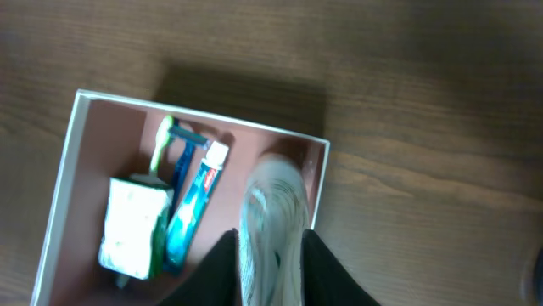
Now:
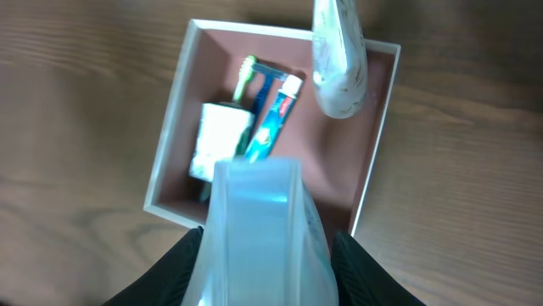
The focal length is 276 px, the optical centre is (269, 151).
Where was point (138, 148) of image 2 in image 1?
[38, 220]
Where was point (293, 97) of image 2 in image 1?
[218, 168]
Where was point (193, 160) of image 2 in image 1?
[102, 246]
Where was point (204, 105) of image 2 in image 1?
[112, 181]
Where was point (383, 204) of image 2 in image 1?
hidden
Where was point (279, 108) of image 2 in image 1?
[203, 182]
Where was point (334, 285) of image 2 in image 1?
on the gripper
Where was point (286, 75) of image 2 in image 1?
[210, 142]
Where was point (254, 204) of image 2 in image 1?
out of view
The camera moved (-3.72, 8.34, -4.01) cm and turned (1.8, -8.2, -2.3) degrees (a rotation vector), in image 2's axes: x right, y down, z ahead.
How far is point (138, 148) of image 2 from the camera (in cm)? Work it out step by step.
Same point in image 1: (38, 220)
Lens distortion: small
Corrected for the turn = (38, 220) rotated by (-1.8, 8.2, 2.3) degrees = (95, 214)
Parallax in y = 214 − 148 = 66 px
Pixels from centre = 214 − 151 = 63 px
Depth = (focal length × move down − pixels from centre × move ahead) ÷ parallax = (276 × 8.34 − 63 × (-4.01)) ÷ 66 = (2301.84 − (-252.63)) ÷ 66 = 2554.47 ÷ 66 = 38.7 cm
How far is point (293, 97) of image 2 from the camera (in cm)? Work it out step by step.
Same point in image 1: (218, 168)
Lens distortion: small
Corrected for the turn = (218, 168) rotated by (-1.8, 8.2, 2.3) degrees = (257, 175)
Parallax in y = 175 − 97 = 78 px
Pixels from centre = 175 − 151 = 24 px
Depth = (focal length × move down − pixels from centre × move ahead) ÷ parallax = (276 × 8.34 − 24 × (-4.01)) ÷ 78 = (2301.84 − (-96.24)) ÷ 78 = 2398.08 ÷ 78 = 30.7 cm
